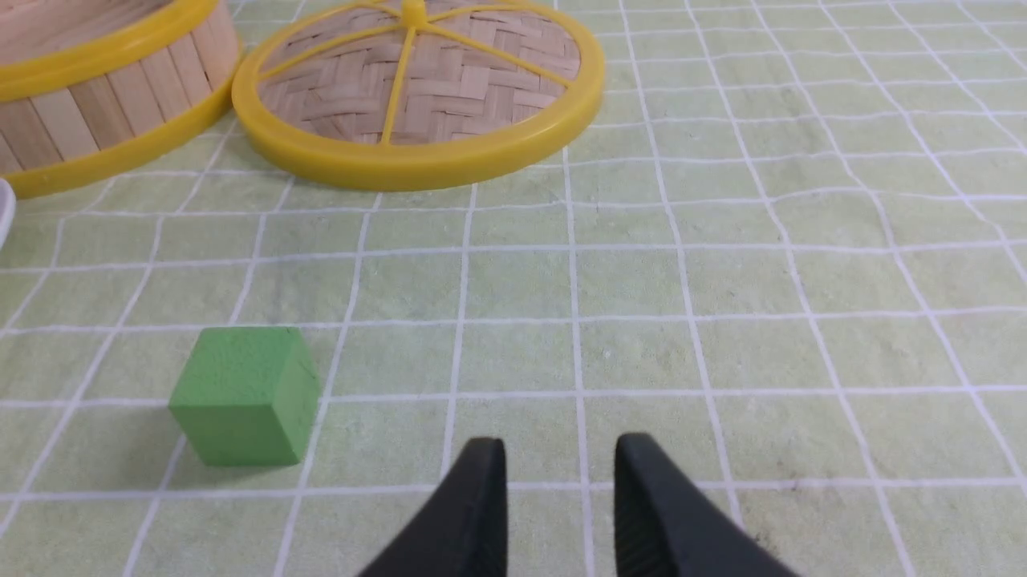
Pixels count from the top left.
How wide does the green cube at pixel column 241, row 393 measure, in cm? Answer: 5.2
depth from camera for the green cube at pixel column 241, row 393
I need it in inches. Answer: 9.4
